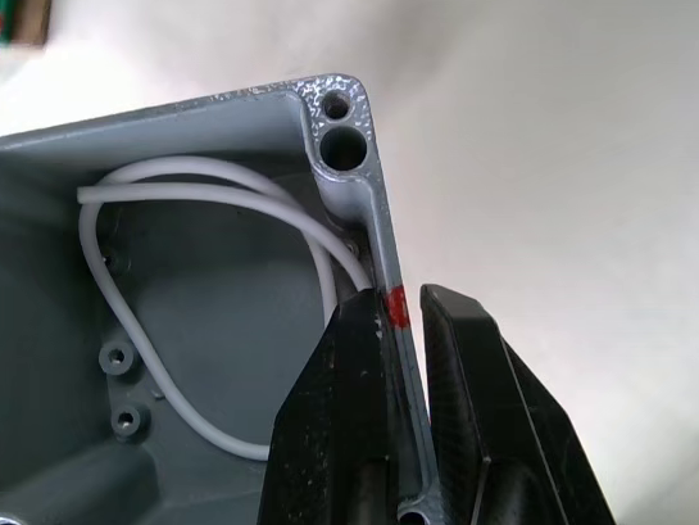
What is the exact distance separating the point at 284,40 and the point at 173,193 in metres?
0.086

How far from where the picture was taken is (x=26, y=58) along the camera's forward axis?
17.2 cm

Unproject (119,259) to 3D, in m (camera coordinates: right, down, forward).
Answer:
(-0.054, -0.001, 0.119)

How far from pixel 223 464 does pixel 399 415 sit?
0.167ft

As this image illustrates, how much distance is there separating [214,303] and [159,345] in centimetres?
1.7

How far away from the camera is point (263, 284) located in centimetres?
11.6

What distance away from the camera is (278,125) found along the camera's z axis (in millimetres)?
93

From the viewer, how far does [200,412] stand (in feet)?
0.387

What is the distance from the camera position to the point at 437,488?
0.083m

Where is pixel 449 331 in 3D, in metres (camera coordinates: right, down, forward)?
(0.015, 0.011, 0.078)

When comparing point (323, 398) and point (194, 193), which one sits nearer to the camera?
point (323, 398)

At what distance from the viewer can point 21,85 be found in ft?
0.560

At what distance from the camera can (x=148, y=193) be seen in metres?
0.103

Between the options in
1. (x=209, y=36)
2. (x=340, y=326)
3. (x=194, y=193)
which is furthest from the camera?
(x=209, y=36)

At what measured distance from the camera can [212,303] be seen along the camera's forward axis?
0.387ft

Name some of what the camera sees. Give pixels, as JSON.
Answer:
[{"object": "white wire", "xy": [216, 197]}]

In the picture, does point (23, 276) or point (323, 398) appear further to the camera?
point (23, 276)

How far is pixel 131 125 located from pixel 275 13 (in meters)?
0.100
